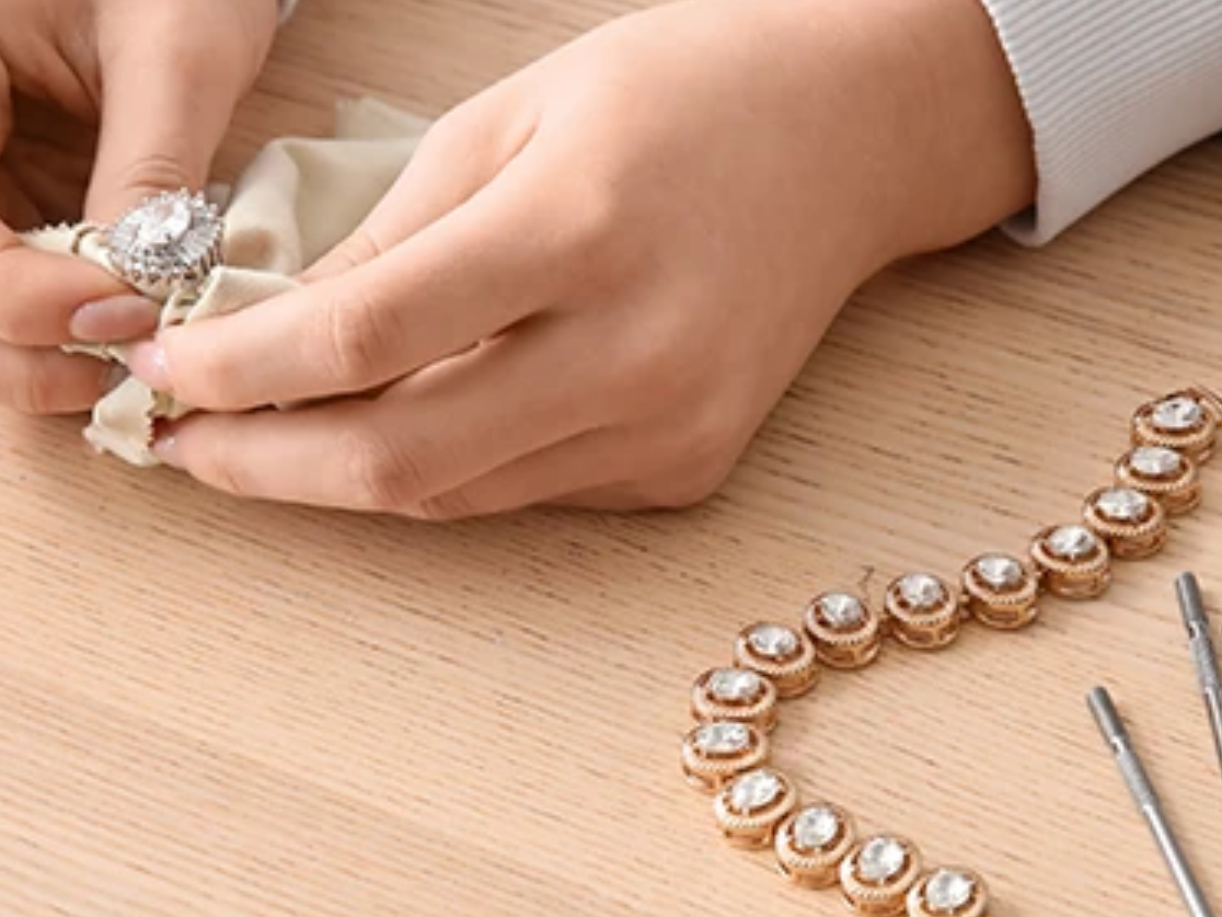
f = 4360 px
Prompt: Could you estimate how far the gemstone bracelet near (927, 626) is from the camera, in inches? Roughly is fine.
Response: Approximately 29 inches.

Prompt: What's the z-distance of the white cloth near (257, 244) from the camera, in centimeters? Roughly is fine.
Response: Approximately 78 centimeters.

